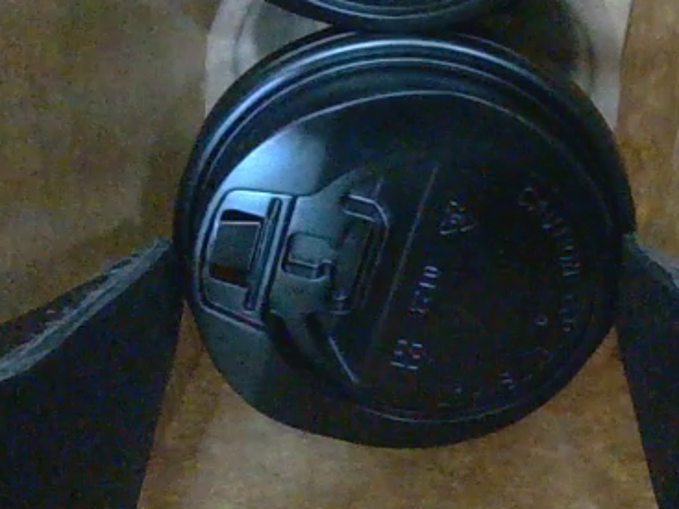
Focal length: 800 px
The black-lidded coffee cup at pixel (409, 252) has a width of 79 mm.
